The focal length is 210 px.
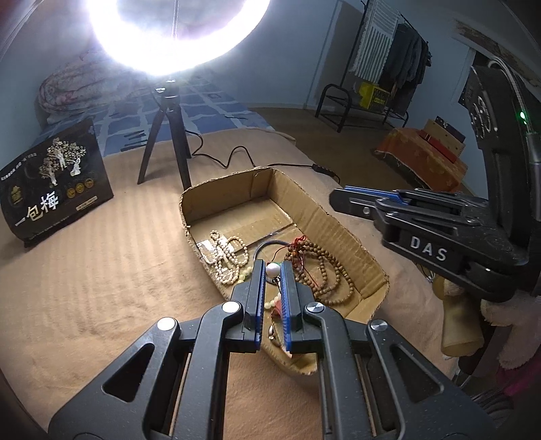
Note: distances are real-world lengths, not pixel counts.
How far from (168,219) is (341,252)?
0.875 ft

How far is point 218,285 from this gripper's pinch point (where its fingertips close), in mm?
80

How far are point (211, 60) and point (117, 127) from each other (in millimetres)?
503

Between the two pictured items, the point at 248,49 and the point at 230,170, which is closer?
the point at 230,170

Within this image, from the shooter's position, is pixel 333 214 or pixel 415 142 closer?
pixel 333 214

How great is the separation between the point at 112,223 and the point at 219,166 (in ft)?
0.80

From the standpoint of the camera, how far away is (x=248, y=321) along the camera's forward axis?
0.07m

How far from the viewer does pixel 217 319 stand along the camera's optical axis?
0.235 feet

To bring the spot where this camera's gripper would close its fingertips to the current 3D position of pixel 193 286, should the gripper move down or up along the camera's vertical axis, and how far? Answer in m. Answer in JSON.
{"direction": "down", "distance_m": 0.056}

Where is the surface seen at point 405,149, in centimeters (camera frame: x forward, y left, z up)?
(127.6, -100.5, 48.0)

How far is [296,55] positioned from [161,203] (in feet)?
6.16

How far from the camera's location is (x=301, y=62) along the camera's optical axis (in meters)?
1.56

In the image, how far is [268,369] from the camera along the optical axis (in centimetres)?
18.5

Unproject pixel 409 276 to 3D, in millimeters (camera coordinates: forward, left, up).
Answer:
(313, -257, -117)

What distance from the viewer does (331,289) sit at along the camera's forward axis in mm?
256

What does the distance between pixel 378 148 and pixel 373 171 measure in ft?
1.03

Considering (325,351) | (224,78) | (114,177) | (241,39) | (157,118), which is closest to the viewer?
(325,351)

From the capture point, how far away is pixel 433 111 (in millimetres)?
1821

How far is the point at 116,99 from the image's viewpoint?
0.67m

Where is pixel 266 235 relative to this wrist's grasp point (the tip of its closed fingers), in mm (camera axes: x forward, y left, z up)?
(178, 6, 3)

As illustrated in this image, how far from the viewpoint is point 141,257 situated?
24.4cm

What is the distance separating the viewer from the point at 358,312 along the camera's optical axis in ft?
0.74

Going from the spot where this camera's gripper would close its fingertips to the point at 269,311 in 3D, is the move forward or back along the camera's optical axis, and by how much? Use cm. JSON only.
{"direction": "forward", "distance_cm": 9.8}

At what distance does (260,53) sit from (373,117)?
1844 mm

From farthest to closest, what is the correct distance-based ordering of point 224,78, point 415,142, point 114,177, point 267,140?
point 224,78, point 415,142, point 267,140, point 114,177

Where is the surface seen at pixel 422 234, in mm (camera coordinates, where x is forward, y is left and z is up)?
(72, -65, -9)

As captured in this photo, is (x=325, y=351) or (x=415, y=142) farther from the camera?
(x=415, y=142)
